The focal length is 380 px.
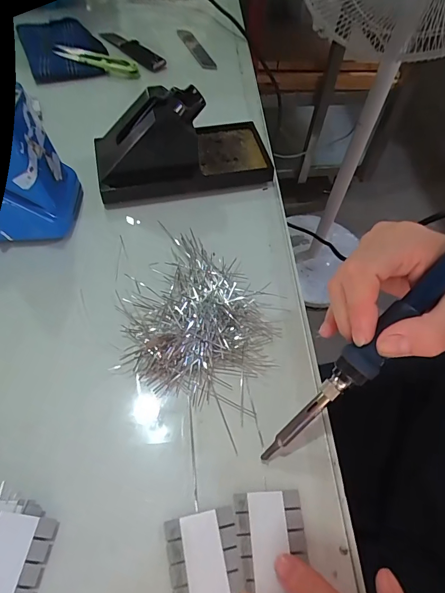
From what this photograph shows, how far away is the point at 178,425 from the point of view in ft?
0.816

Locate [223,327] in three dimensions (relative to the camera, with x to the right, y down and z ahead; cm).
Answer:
(0.1, 2.3, 28.0)

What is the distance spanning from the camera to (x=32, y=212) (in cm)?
30.1

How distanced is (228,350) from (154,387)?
0.185 ft

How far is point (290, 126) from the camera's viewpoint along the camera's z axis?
4.186 feet

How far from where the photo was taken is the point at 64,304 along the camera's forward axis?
0.295m

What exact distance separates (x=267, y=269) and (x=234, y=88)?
0.902 feet

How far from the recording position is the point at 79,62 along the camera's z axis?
44.7 cm

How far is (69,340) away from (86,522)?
118 millimetres

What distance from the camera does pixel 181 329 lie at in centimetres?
27.5

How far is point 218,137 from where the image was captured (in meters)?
0.382

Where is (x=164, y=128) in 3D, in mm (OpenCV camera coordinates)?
(-49, -141, 321)

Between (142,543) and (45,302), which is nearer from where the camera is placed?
(142,543)

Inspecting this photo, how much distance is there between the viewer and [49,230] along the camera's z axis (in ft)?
1.033

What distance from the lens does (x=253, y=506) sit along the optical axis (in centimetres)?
22.2

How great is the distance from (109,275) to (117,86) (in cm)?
27.5

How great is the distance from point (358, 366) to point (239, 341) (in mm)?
89

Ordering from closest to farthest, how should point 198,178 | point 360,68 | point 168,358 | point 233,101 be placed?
point 168,358, point 198,178, point 233,101, point 360,68

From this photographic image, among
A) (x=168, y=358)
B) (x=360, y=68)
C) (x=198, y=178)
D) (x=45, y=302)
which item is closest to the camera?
(x=168, y=358)

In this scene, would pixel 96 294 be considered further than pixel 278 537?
Yes

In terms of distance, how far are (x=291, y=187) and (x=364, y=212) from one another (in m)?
0.507

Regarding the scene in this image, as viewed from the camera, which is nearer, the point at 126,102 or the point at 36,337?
the point at 36,337

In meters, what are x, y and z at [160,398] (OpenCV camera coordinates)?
(-0.041, 0.069, 0.255)
